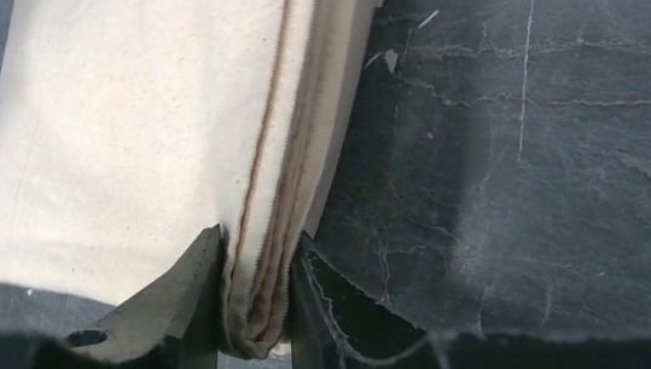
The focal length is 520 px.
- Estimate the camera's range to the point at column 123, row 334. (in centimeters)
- It's 7.1 centimeters away.
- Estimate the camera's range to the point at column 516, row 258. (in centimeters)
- It's 14.9 centimeters away.
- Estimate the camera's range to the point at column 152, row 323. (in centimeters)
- It's 7.7 centimeters away.
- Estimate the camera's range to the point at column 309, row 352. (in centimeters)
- It's 8.1 centimeters away.
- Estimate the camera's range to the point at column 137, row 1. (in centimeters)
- It's 18.4 centimeters away.
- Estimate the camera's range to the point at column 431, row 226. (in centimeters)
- It's 16.2 centimeters away.
